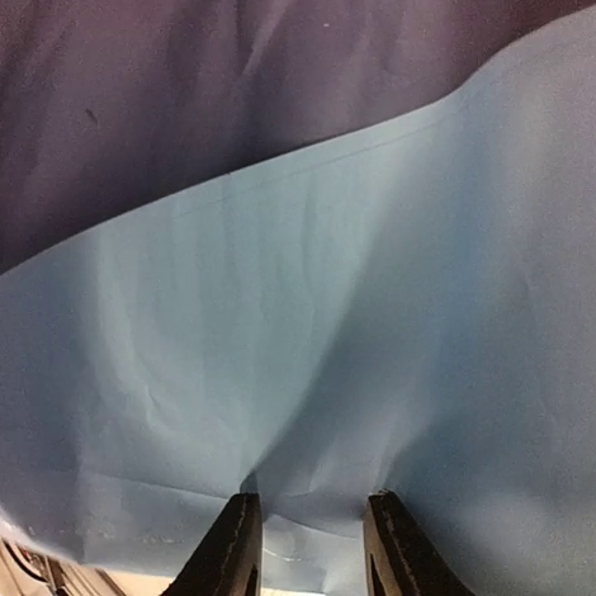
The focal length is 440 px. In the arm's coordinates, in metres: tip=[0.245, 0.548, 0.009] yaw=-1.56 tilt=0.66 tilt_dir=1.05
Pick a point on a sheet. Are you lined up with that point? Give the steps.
Sheet: pixel (452, 304)
Where the gripper would land if lowered straight down: (322, 509)
Offset right in the image ≈ 0.026 m
Offset up in the image ≈ 0.051 m
Image right, in the arm's axes = (cos(yaw), sin(yaw)) = (cos(-1.56), sin(-1.56)) = (0.011, -1.000)
Image up, in the arm's axes = (-sin(yaw), cos(yaw)) = (1.000, 0.011)
Move = offset right × image right + offset up × image up = 0.026 × (0.011, -1.000) + 0.051 × (1.000, 0.011) = (0.051, -0.025) m
Target = tip + move = (0.245, 0.548) + (0.051, -0.025) = (0.296, 0.523) m
Length of the move = √(0.051² + (-0.025)²) = 0.057 m
Lined up (within 0.02 m)? 0.057 ≥ 0.02, so no
